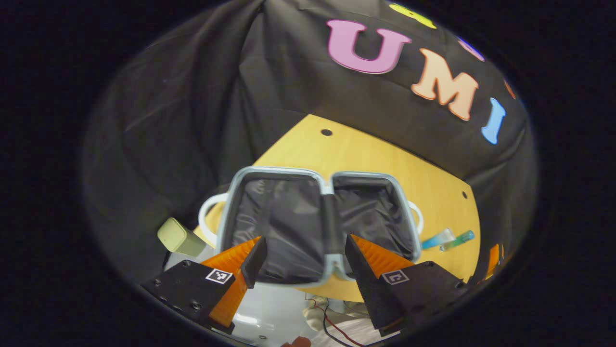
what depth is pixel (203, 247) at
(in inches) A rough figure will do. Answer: Roughly 31 in
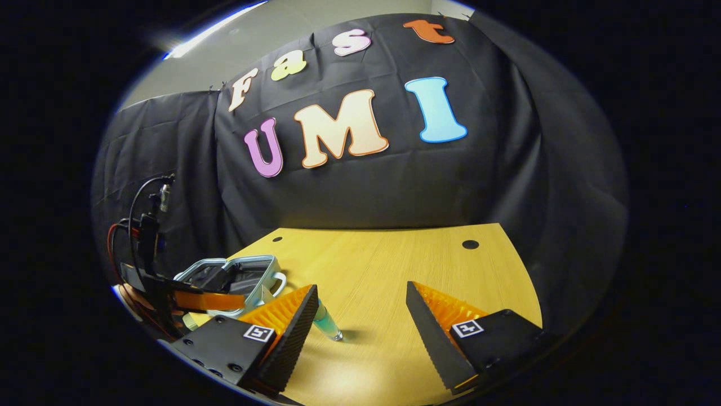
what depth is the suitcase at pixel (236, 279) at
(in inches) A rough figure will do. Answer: Roughly 20 in
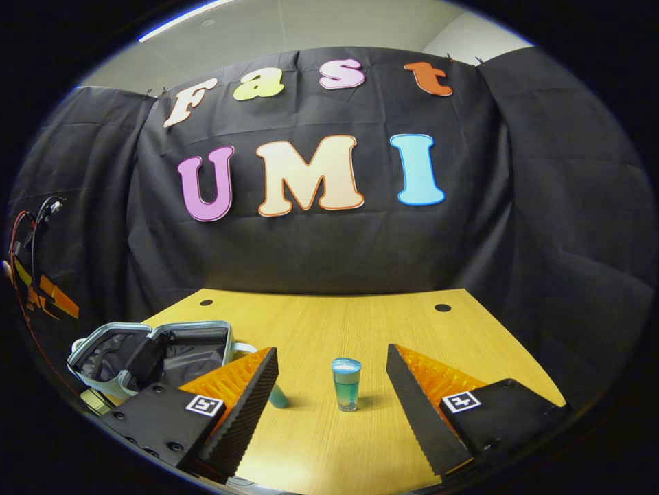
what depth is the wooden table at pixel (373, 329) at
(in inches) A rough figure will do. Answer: Roughly 22 in
